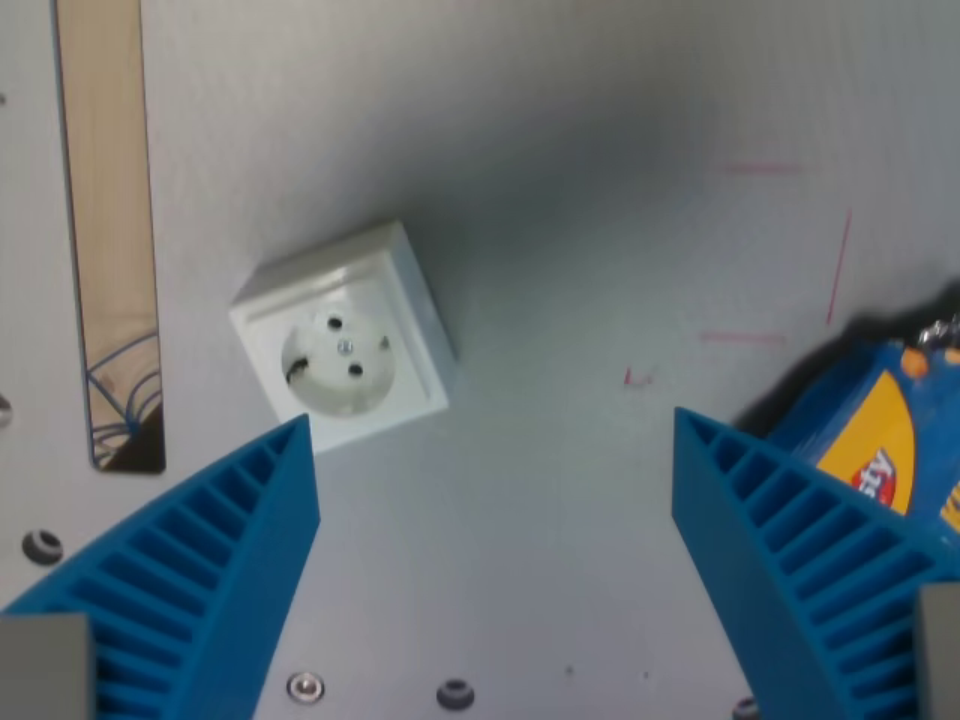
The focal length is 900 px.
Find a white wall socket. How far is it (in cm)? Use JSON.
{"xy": [338, 326], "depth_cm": 33.1}
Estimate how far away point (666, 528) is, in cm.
39.9
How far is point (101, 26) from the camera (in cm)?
32.1
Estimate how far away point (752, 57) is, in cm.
32.9
